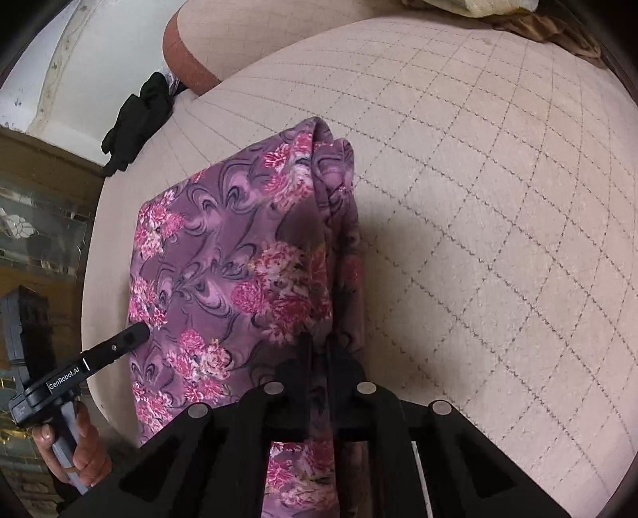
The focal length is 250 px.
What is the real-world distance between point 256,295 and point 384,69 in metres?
0.231

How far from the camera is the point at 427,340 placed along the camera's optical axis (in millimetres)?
112

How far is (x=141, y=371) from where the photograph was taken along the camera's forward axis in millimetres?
161

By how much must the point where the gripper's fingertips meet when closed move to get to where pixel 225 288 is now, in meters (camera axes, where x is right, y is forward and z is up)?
(-0.050, 0.005, 0.026)

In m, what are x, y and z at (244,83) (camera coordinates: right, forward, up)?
(-0.102, 0.287, 0.289)

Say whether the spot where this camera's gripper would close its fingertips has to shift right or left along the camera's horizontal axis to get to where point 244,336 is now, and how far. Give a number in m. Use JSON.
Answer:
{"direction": "left", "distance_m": 0.038}

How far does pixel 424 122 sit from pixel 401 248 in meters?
0.098

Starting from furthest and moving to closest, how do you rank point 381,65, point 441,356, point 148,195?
point 148,195 > point 381,65 > point 441,356

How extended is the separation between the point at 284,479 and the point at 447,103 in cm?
27.2

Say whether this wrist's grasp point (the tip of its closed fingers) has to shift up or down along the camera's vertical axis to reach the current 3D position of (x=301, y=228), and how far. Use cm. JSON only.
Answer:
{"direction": "up", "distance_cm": 5.7}

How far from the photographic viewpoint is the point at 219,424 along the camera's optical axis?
2.45 inches

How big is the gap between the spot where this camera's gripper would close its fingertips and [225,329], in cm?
5.0

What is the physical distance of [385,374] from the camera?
0.119 meters

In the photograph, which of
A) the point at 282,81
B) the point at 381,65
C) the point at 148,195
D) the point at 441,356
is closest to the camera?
the point at 441,356

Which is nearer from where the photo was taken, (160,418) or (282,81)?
(160,418)

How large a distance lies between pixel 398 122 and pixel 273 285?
145mm

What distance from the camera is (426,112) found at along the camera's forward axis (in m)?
0.138

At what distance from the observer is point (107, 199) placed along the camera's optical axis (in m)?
0.479

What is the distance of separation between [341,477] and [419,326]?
96 millimetres

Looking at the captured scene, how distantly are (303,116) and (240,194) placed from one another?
117 millimetres

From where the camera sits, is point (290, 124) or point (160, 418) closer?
point (160, 418)

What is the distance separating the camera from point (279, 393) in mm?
72

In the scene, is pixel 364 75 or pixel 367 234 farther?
pixel 364 75

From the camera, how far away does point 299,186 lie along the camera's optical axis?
120 mm

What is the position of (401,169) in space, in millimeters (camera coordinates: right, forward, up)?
(58, 139, 64)

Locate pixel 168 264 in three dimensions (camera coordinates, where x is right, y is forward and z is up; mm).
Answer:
(-107, 162, 4)

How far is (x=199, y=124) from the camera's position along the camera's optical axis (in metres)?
0.308
